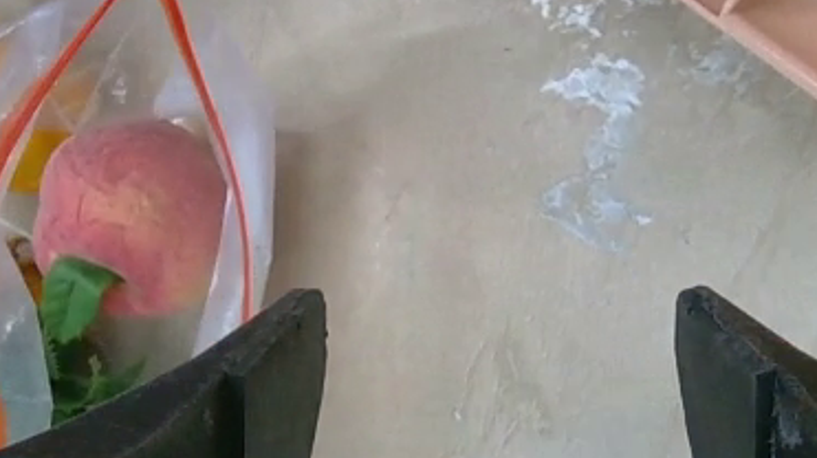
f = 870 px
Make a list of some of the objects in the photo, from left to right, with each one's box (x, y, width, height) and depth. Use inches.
- peach: [33, 121, 194, 196]; 11.2 in
- green leaf: [40, 258, 81, 88]; 11.5 in

